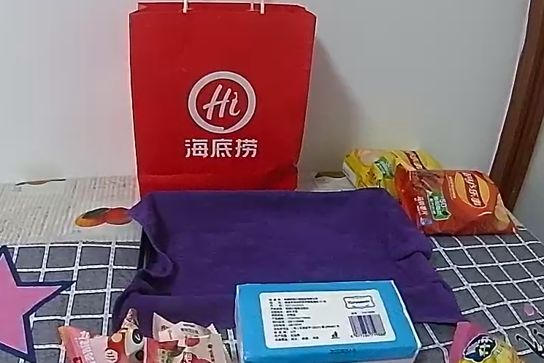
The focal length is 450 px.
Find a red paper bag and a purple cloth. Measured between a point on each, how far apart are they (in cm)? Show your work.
Red paper bag: pixel (223, 99), depth ≈ 53.6 cm
Purple cloth: pixel (284, 239), depth ≈ 57.3 cm
Offset across the image ≈ 18.9 cm
Depth offset = 57.3 − 53.6 = 3.7 cm
Distance = √(offset across the image² + depth offset²) = √(18.9² + 3.7²) = 19.3 cm
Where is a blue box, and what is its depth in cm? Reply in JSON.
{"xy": [323, 329], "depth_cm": 37.9}
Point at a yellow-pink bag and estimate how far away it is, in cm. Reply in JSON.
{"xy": [488, 361], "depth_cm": 37.1}
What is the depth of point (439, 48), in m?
0.681
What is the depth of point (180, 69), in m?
0.502
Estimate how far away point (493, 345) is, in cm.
37.6
